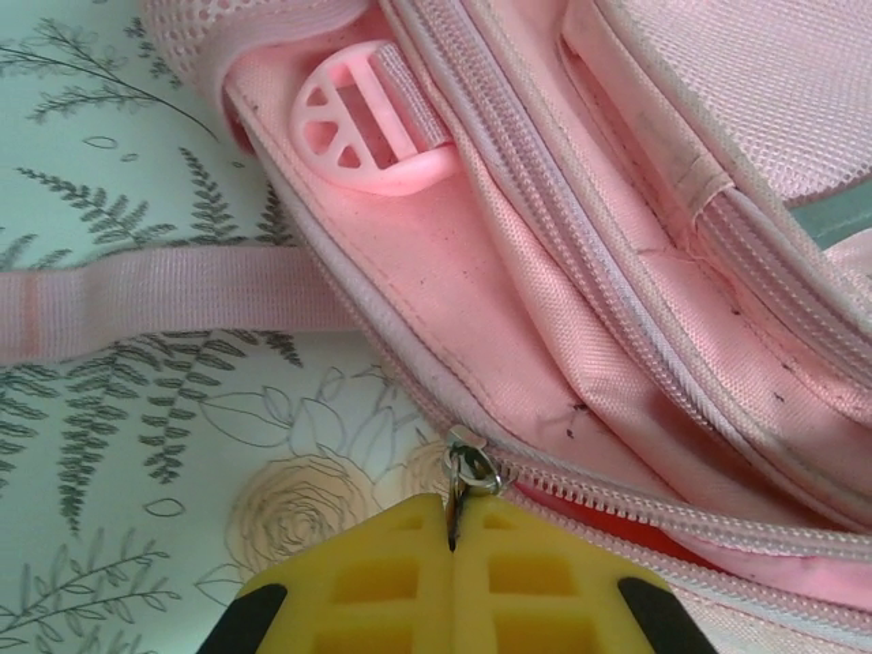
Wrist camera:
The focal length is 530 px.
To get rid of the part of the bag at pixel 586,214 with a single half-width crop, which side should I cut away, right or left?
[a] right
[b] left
[a] right
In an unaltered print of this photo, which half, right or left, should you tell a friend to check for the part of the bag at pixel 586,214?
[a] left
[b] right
[b] right
